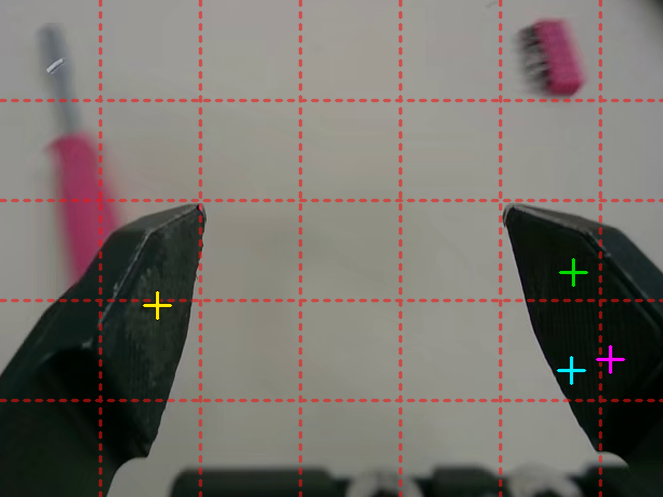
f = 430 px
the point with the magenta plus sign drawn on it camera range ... 0.063 m
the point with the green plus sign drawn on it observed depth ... 0.072 m
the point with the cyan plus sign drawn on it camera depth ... 0.072 m
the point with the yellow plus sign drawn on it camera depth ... 0.070 m
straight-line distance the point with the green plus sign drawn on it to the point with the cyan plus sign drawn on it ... 0.017 m
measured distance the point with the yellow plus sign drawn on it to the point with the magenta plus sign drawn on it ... 0.072 m
